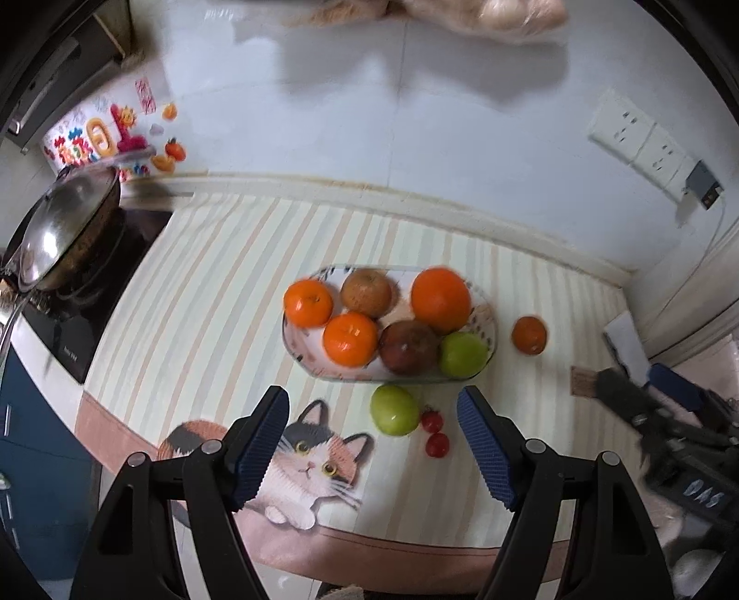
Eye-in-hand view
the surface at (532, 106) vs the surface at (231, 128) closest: the surface at (532, 106)
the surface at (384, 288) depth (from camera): 0.331 meters
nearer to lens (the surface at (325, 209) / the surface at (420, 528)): the surface at (420, 528)
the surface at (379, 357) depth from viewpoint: 0.350 meters
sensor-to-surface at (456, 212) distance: 0.436 meters
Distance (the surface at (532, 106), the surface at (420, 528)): 0.537 meters
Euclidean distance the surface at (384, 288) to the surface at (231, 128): 0.383 meters
